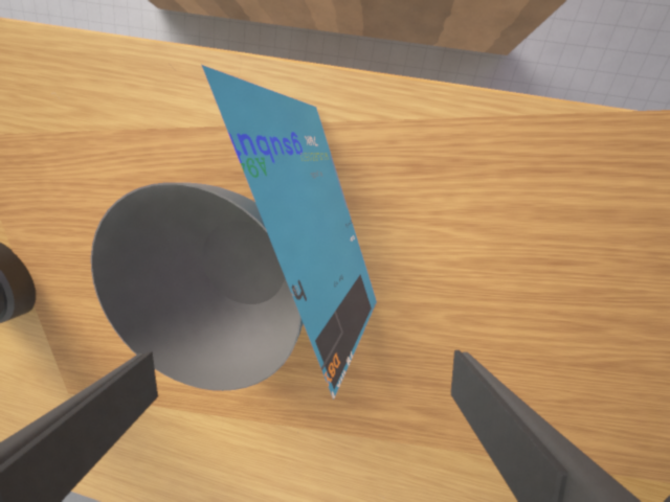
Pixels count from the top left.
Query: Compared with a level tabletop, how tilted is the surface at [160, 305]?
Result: 68 deg
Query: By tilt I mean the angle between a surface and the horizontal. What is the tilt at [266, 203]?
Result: 76 deg
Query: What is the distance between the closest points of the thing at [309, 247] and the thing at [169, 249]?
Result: 0.8 cm
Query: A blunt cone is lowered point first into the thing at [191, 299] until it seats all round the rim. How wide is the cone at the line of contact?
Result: 13.6 cm
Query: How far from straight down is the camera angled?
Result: 19 deg
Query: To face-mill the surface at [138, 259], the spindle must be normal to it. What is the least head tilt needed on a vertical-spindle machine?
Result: 70 deg
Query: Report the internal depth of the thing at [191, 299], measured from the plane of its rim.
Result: 6.3 cm
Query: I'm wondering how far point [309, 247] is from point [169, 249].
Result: 13.8 cm
